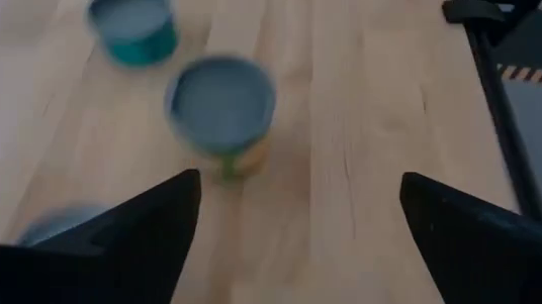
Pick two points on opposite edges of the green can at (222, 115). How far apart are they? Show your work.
Real size ≈ 6.3 cm
Edge pixels: (192, 146), (266, 73)
Apparent size = √((266 - 192)² + (146 - 73)²) = 104 px
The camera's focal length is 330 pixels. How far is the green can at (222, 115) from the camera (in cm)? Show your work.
Distance = focal length · real size / apparent size = 330 · 6.3 / 104 = 20.0 cm
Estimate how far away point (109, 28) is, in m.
0.249
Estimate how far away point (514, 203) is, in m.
0.234
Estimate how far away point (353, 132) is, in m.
0.252
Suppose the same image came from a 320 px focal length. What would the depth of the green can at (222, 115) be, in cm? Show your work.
Distance = focal length · real size / apparent size = 320 · 6.3 / 104 = 19.4 cm
